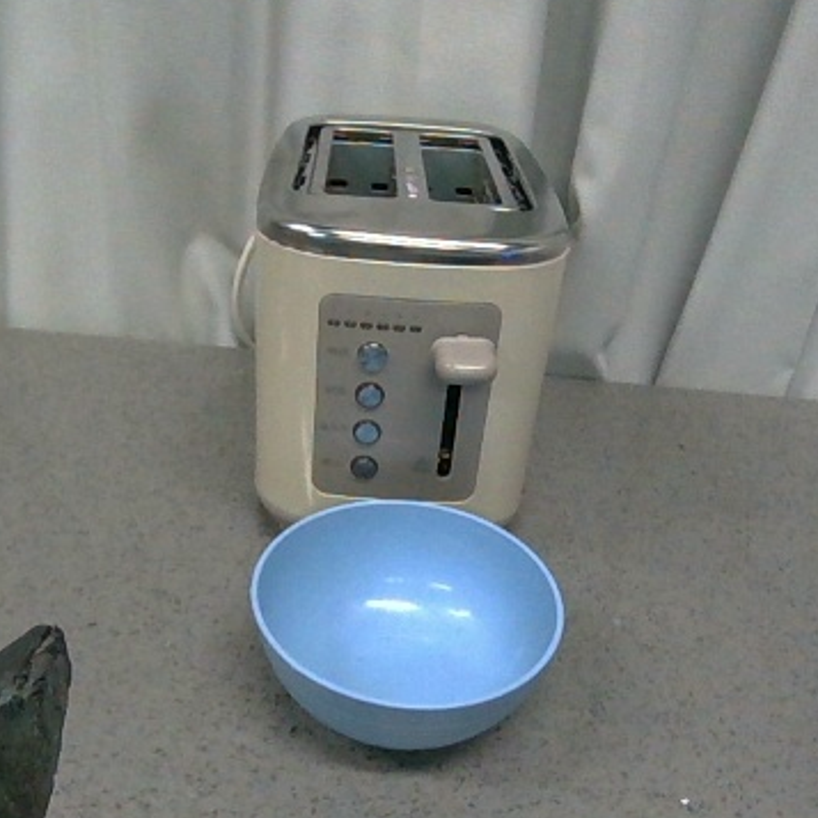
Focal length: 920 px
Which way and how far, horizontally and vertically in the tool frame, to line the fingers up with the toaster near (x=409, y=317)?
The sideways and vertical offset from the gripper's axis to the toaster near (x=409, y=317) is 16 millimeters to the right and 76 millimeters down.

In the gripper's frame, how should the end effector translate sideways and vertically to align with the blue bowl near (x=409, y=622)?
You'd move 18 millimeters to the right and 219 millimeters down.

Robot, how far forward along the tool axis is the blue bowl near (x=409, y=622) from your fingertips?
I'd say 286 millimeters.

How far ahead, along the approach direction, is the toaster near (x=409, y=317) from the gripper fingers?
Roughly 332 millimeters ahead of the tips.

